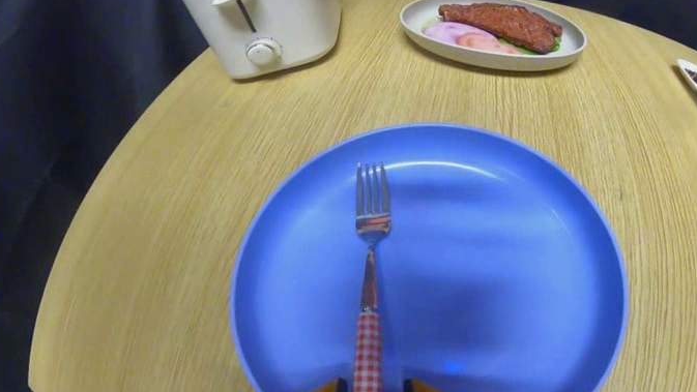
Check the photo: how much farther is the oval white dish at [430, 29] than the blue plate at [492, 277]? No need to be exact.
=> 16 cm
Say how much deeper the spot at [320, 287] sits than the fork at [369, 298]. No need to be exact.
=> 3 cm
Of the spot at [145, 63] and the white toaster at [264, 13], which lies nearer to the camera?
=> the white toaster at [264, 13]
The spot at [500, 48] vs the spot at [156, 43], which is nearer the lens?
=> the spot at [500, 48]
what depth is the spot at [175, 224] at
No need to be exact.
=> 25 cm
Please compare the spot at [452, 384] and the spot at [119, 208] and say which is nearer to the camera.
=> the spot at [452, 384]
